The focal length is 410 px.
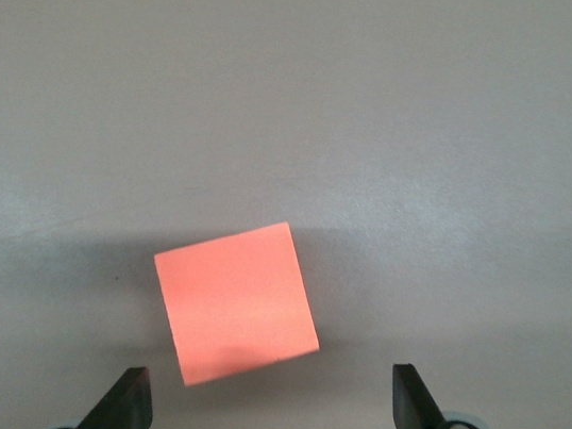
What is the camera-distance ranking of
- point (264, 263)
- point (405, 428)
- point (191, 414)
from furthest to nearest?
point (191, 414) > point (264, 263) > point (405, 428)

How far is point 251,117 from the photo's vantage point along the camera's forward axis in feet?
0.784

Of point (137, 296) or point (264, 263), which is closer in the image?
point (264, 263)

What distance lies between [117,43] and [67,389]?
0.200 m

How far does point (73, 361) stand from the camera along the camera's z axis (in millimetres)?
234

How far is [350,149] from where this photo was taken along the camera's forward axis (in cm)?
23.7

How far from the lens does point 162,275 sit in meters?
0.178

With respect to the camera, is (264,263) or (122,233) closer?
(264,263)

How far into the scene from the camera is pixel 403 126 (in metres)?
0.238

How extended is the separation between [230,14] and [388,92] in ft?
0.338

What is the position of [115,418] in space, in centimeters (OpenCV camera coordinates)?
(-5.0, 6.0, 12.1)

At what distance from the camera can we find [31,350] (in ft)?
0.768

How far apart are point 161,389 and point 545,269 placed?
0.232 meters

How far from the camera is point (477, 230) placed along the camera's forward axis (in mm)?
234

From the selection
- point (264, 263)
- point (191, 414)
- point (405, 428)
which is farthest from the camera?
point (191, 414)

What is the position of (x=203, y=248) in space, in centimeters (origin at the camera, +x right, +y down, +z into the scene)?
(-3.5, 1.5, 17.9)

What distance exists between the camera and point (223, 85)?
0.788ft

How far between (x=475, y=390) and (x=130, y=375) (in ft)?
0.627

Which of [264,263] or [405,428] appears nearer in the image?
[405,428]

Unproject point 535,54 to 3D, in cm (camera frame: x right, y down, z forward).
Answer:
(14.8, -9.5, 23.9)

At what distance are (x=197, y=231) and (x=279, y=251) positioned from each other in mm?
76

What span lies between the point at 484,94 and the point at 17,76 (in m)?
0.272

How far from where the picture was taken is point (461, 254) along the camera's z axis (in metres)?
0.234
